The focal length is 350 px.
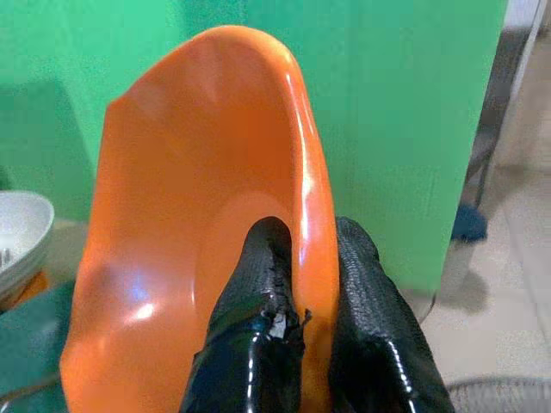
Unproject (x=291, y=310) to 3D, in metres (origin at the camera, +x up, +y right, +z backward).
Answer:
(-0.018, 0.003, -0.060)

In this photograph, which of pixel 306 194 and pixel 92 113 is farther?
pixel 92 113

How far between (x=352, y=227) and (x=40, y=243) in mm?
321

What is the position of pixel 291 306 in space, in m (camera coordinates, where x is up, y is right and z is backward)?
(-0.018, 0.003, -0.061)

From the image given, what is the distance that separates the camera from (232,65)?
107 millimetres

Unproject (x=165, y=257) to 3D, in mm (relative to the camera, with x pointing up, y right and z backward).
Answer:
(-28, -60, -189)

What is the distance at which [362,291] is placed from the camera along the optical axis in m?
0.062

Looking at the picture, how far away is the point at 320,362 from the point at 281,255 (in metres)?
0.021

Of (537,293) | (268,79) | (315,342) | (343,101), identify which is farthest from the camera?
(537,293)

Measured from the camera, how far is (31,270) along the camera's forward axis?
0.990 ft

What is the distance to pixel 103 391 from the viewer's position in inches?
6.96

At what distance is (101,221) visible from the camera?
0.624 ft

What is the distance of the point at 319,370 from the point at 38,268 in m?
0.336

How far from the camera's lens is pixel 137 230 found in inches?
7.46

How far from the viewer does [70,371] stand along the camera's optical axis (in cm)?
18.3

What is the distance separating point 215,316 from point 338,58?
0.709ft

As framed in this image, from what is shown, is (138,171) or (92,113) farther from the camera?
(92,113)

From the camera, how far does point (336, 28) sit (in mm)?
227

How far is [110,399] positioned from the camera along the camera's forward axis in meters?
0.174

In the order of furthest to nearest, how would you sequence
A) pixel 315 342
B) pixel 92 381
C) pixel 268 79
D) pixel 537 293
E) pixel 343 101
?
pixel 537 293 > pixel 343 101 > pixel 92 381 > pixel 268 79 > pixel 315 342

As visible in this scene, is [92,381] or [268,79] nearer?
[268,79]

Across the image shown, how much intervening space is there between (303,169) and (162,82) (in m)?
0.101
